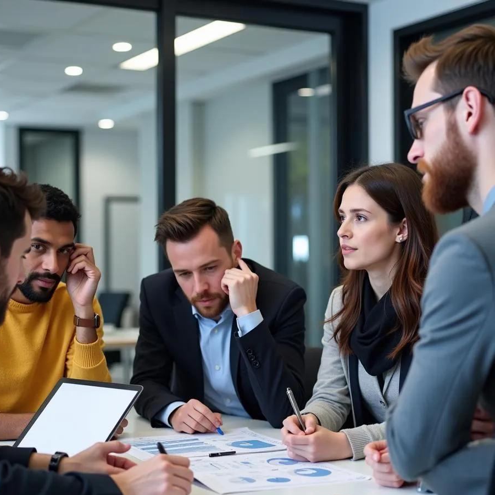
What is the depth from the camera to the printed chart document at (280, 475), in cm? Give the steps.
Edges: (199, 482), (357, 472)
Physical size across the view: about 35.1 cm
Apparent size = sqrt((357 - 199)^2 + (482 - 472)^2) = 158 px
Focal length: about 810 px
Depth = focal length * physical size / apparent size = 810 * 35.1 / 158 = 179.9 cm
